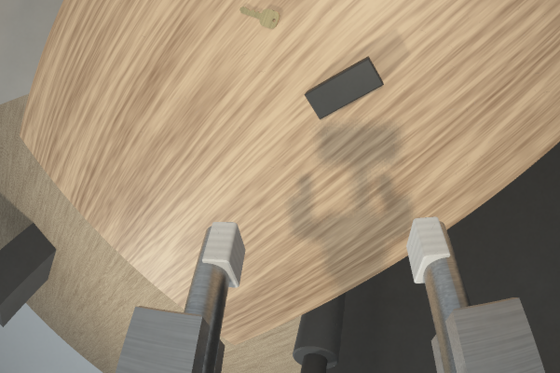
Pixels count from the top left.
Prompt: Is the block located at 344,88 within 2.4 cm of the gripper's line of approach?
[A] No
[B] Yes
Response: [A]

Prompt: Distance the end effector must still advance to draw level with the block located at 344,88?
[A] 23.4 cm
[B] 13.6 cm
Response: [A]

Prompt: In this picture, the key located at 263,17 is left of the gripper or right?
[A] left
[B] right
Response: [A]

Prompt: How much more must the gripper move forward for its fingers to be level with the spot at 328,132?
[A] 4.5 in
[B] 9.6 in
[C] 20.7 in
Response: [B]

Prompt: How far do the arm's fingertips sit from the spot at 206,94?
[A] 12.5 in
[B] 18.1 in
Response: [A]

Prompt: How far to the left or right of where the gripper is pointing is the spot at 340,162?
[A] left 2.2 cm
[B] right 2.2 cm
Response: [B]

